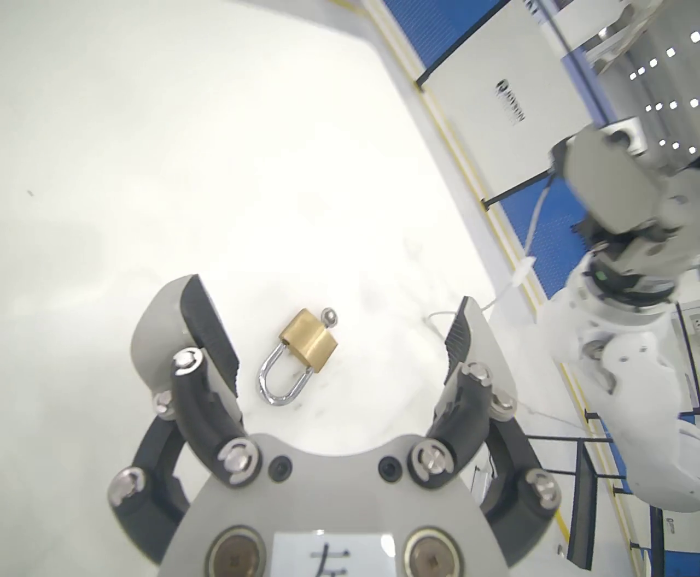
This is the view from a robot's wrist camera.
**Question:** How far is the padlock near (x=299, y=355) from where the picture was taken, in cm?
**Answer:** 21.1

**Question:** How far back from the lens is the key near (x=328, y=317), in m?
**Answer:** 0.247

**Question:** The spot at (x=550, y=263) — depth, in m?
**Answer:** 2.607

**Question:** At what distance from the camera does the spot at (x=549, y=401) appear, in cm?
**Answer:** 264.4

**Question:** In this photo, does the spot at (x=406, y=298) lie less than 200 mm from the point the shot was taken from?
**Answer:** no

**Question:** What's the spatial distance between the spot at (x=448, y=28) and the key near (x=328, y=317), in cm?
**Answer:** 319.4

